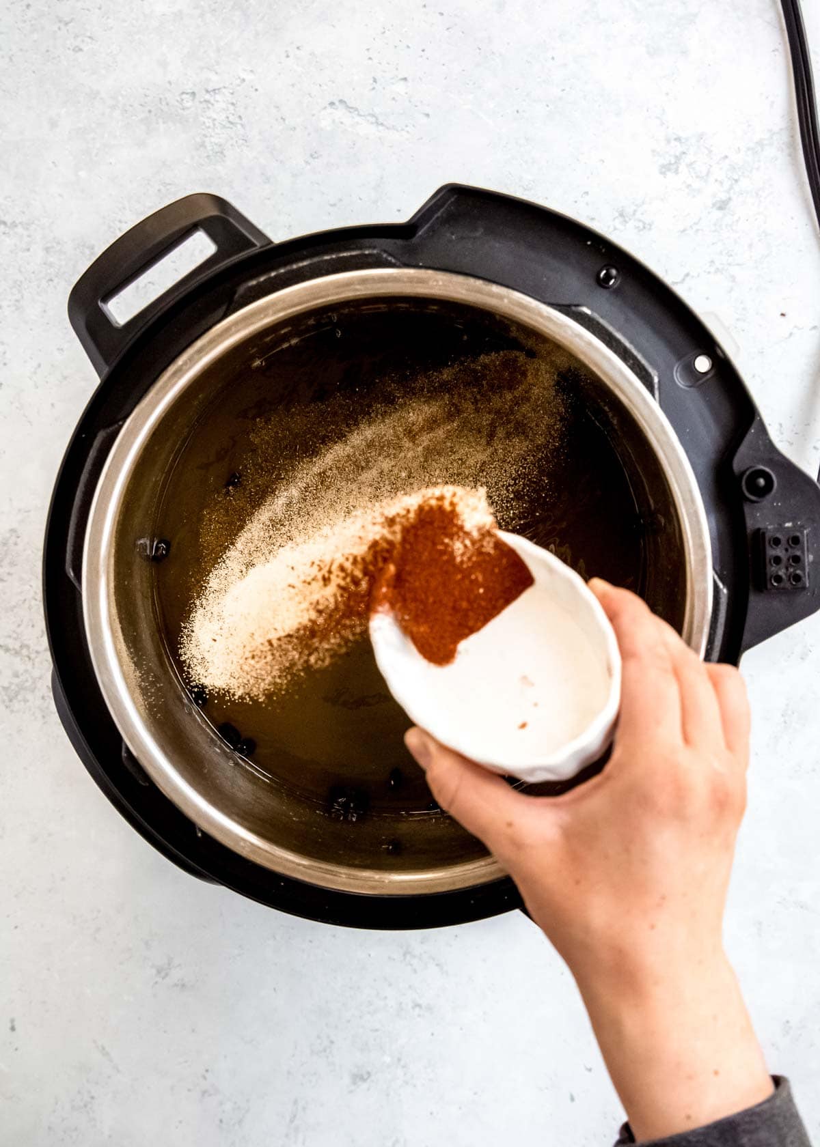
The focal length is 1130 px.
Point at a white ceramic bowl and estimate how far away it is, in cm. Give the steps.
Position in the image: (517, 678)
Endpoints: (395, 696), (618, 662)
Span in the image = sqrt((618 - 395)**2 + (696 - 662)**2) = 226 px
Physical span ~ 7.3 cm
Depth = focal length * physical span / span in the image = 1130 * 7.3 / 226 = 36.5 cm
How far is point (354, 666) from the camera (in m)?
0.467
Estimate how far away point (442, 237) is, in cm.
39.5
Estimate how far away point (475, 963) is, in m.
0.502
